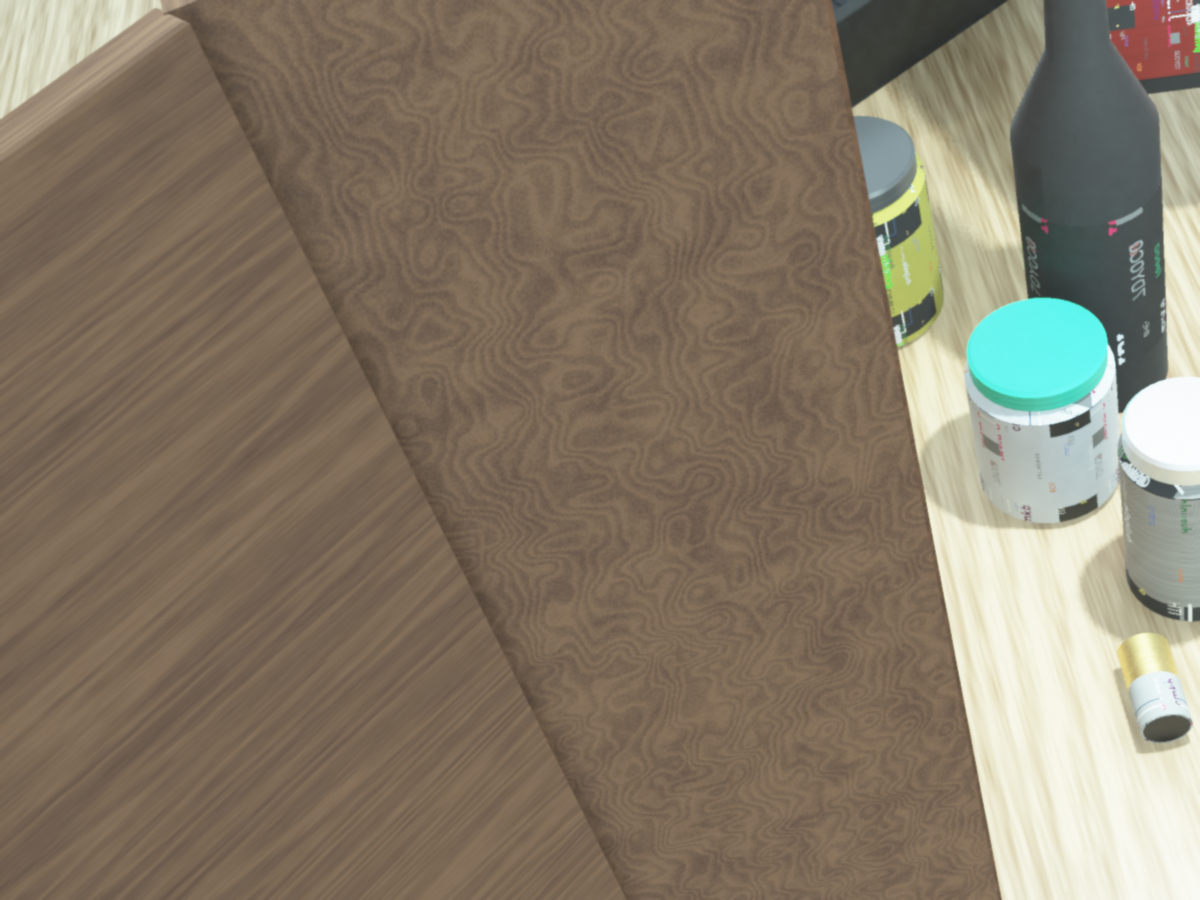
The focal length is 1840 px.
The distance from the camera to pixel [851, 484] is 0.61 metres.
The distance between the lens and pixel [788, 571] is 0.63 metres.
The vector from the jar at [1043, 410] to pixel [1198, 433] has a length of 0.09 metres.
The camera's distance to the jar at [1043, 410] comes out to 0.96 metres.
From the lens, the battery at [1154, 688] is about 0.91 metres away.
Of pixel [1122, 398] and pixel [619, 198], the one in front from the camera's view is pixel [619, 198].
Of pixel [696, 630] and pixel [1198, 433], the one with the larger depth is pixel [1198, 433].
